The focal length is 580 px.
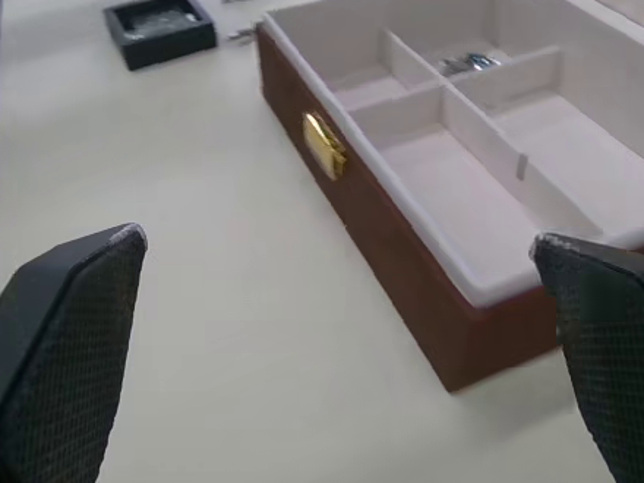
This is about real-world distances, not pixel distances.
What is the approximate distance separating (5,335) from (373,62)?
331mm

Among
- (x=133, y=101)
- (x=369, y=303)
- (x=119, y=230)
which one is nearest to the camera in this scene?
(x=119, y=230)

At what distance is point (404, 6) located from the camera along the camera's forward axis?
13.77 inches

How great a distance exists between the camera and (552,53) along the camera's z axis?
0.329 meters

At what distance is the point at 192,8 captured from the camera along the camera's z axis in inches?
16.59

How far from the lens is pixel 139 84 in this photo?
0.383 m

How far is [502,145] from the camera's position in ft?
0.921

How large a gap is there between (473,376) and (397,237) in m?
0.059

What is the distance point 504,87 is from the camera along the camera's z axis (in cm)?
33.1

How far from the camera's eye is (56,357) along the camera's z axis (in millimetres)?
65

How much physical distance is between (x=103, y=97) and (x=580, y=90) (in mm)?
300

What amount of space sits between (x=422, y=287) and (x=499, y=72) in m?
0.170

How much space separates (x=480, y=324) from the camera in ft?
0.630

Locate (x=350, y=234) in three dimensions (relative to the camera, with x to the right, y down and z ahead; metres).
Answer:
(0.014, -0.003, 0.278)

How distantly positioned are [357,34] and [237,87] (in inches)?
3.43

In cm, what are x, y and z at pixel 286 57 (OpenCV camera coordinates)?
(-1.9, -9.8, 29.8)

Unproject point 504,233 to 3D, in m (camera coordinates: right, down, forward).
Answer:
(0.084, -0.004, 0.267)

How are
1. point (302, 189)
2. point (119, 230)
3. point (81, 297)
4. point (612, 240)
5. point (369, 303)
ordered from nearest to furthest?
point (81, 297), point (119, 230), point (612, 240), point (369, 303), point (302, 189)

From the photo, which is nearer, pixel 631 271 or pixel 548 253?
pixel 631 271

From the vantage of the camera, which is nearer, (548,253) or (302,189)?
(548,253)

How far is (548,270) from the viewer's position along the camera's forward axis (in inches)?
3.94

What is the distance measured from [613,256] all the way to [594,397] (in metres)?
0.021

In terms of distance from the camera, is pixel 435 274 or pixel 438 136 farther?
pixel 438 136
